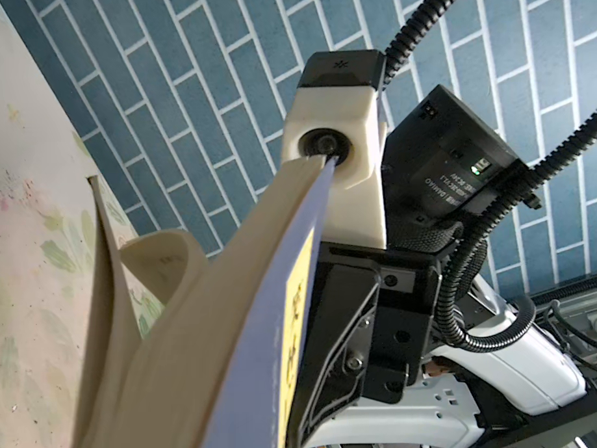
Q1. How far from the camera would you say point (x=323, y=98) is?
A1. The depth is 17.2 cm.

Q2. How far from the camera would you say point (x=7, y=113) is?
A2. The depth is 40.2 cm.

Q3. How far from the camera would you say point (x=482, y=191) is?
A3. The depth is 25.2 cm.

Q4. How far from the camera would you say point (x=323, y=102) is?
A4. The depth is 17.1 cm.

Q5. How far from the camera would you say point (x=505, y=344) is?
A5. The depth is 35.9 cm.

Q6. How far from the camera would you say point (x=114, y=95) is?
A6. The depth is 60.0 cm.

Q7. Work out how far point (x=323, y=98) is from point (x=323, y=102).
A7. It's about 0.2 cm.

